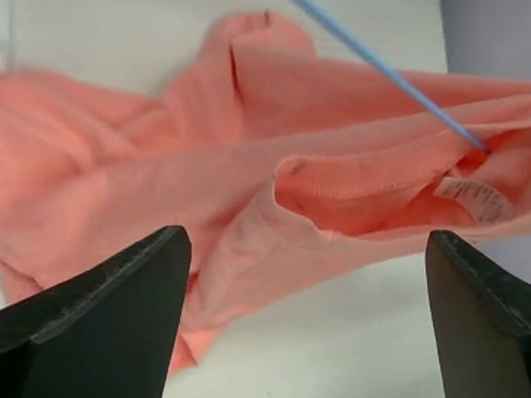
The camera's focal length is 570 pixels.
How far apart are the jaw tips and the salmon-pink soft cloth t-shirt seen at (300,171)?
It's 0.157 m.
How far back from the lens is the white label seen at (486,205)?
Somewhere near 0.290 m.
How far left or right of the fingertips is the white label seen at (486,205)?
My estimate is 0.086 m right.
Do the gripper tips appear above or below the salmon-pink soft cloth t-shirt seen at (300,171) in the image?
In the image, the gripper tips are below the salmon-pink soft cloth t-shirt seen at (300,171).
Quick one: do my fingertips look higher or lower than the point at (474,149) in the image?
In the image, the fingertips appear lower than the point at (474,149).
